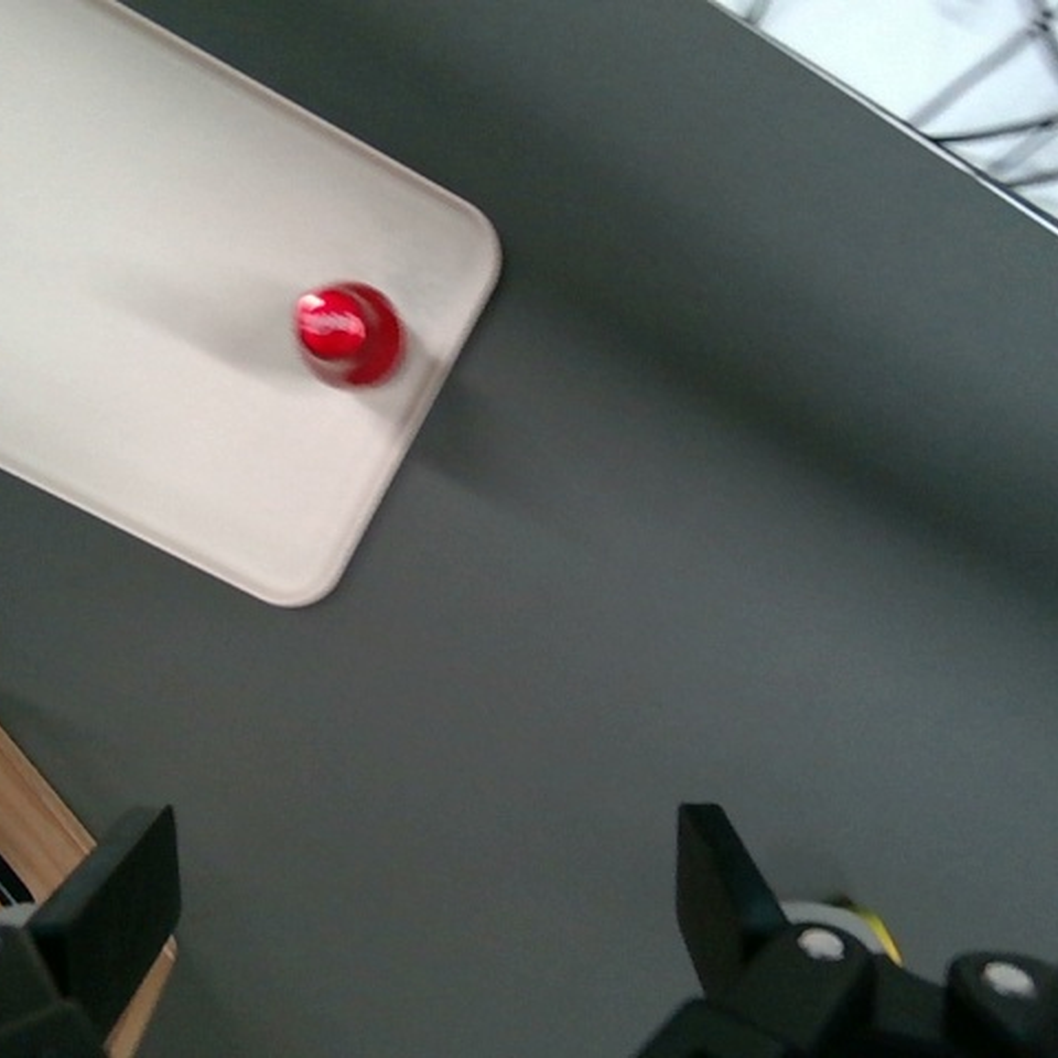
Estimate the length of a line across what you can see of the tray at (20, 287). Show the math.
Real size ≈ 27.2 cm
Edges: (5, 471), (212, 57)
Apparent size = √((212 - 5)² + (471 - 57)²) = 463 px
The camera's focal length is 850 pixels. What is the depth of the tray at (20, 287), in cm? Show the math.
Depth = focal length × real size / apparent size = 850 × 27.2 / 463 = 49.9 cm
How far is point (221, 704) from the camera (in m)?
0.543
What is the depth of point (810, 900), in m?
0.594
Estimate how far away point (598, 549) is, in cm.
54.4
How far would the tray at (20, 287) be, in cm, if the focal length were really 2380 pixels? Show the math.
Depth = focal length × real size / apparent size = 2380 × 27.2 / 463 = 139.8 cm
